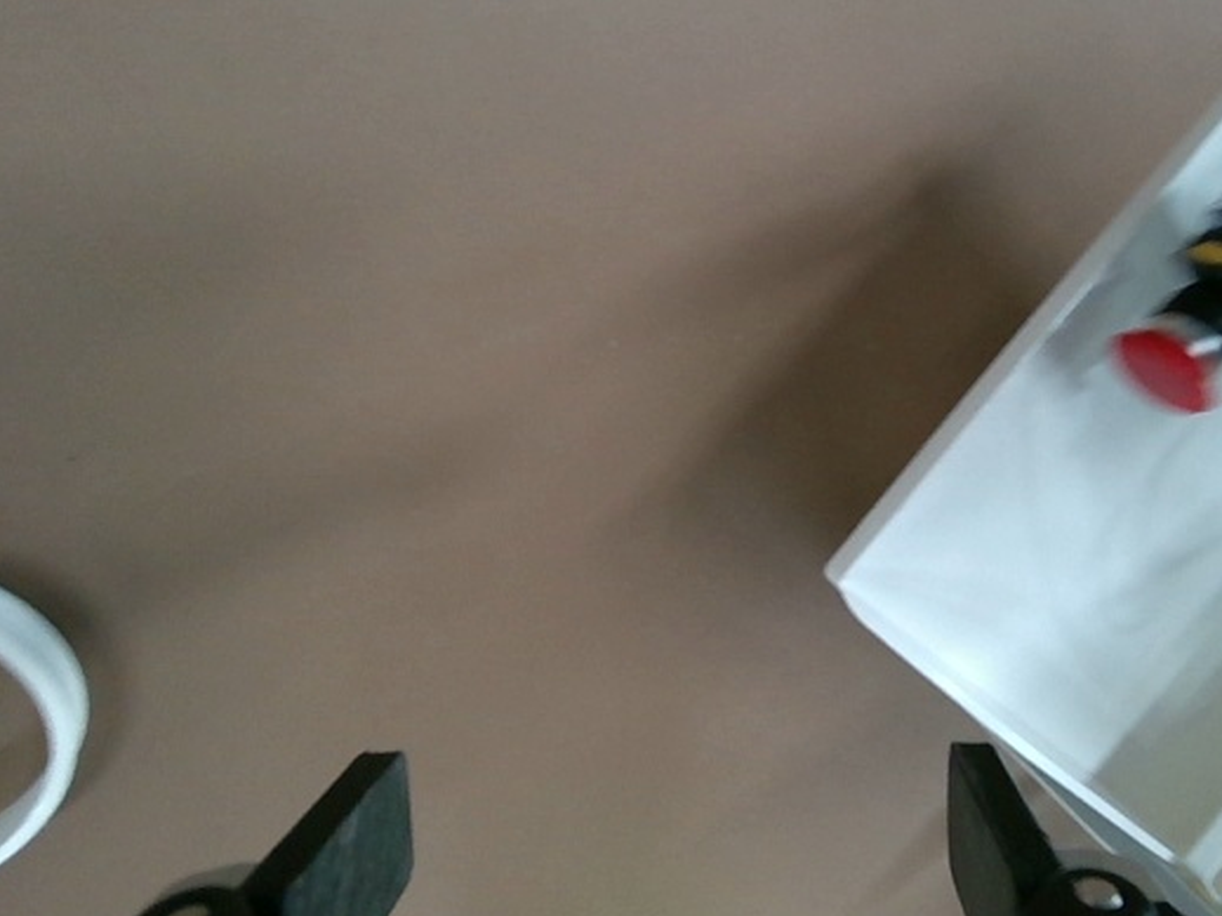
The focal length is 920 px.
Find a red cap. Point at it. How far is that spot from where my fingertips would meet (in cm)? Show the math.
Where the fingertips would meet: pixel (684, 767), depth ≈ 16.4 cm
Red cap: pixel (1164, 368), depth ≈ 34.5 cm
Ahead = object depth − fingertip depth = 34.5 − 16.4 = 18.1 cm
Right of the fingertips ≈ 17.0 cm
Down from the fingertips ≈ -8.3 cm
Total distance = √(ahead² + right² + down²) = √(18.1² + 17.0² + (-8.3)²) = 26.2 cm
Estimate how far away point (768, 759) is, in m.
0.58
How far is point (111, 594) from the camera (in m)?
0.38
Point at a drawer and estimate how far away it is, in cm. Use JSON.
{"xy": [1086, 580], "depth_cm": 40.8}
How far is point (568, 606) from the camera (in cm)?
47.3
